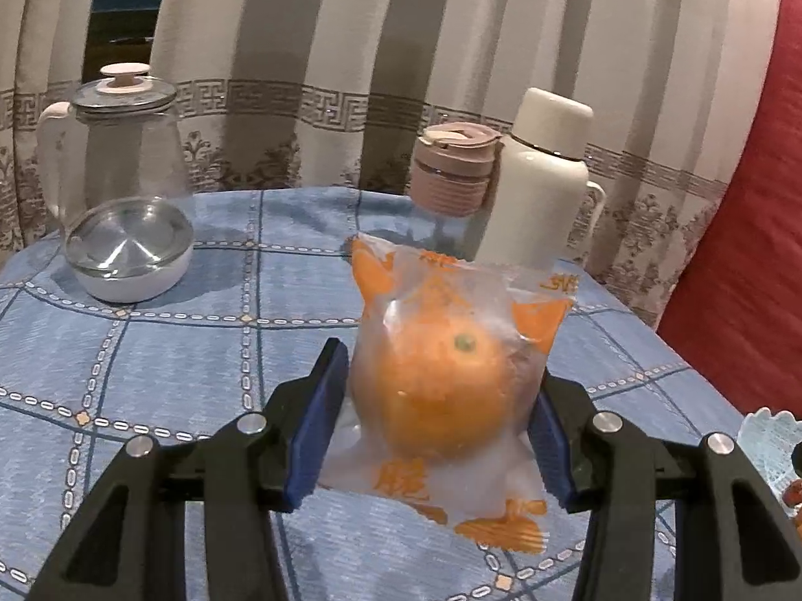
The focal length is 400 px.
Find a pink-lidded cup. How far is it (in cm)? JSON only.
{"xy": [453, 179], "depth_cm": 40.9}
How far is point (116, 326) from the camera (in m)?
0.26
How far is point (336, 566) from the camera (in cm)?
16.4
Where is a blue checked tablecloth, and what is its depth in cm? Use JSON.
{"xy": [110, 367], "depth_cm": 22.3}
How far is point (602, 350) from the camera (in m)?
0.41
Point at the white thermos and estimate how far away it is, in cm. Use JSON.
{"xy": [538, 192], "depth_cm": 41.7}
